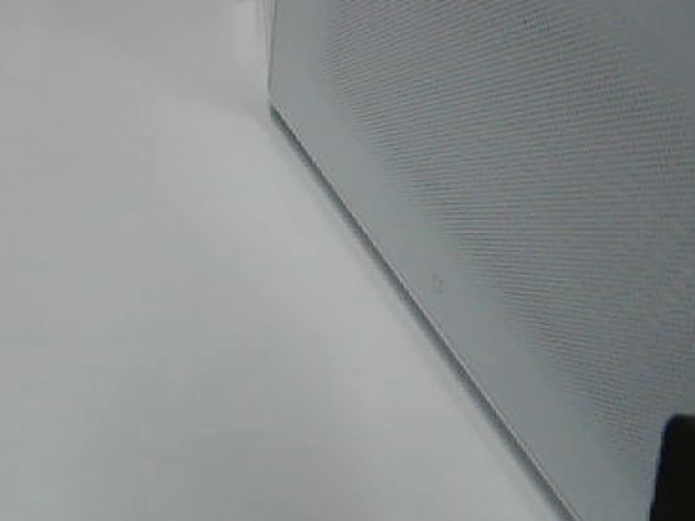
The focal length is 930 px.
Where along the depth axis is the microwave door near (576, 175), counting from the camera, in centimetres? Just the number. 33.5
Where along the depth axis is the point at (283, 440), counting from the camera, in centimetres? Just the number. 41.4
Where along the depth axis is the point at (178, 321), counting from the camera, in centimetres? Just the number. 45.0
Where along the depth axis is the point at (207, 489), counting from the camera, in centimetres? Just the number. 39.5
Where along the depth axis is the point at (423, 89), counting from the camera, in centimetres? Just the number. 40.3
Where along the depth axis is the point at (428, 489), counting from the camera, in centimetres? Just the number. 40.8
